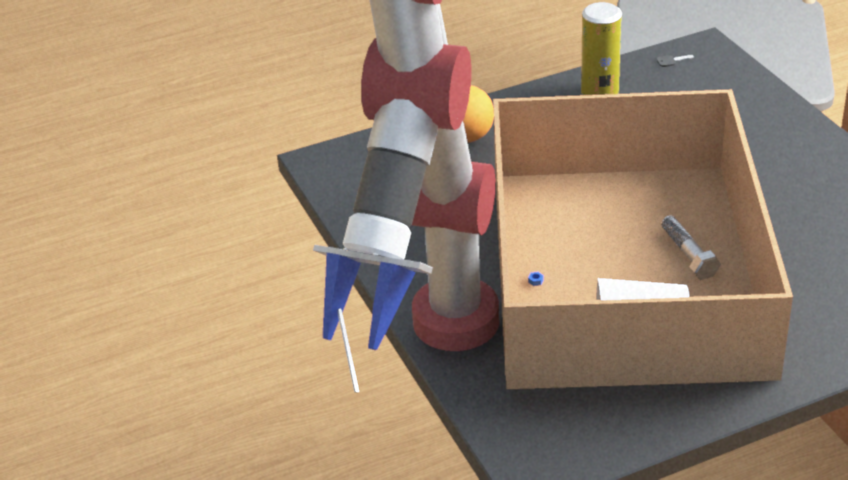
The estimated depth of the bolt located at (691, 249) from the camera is 5.6 ft.
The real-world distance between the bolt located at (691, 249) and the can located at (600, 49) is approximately 1.2 ft.
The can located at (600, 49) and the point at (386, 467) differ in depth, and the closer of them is the can located at (600, 49).
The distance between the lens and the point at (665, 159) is 6.1 ft.
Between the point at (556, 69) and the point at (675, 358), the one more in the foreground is the point at (675, 358).
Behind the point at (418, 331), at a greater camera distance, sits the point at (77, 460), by 3.8 ft.
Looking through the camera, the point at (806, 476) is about 8.7 ft away.
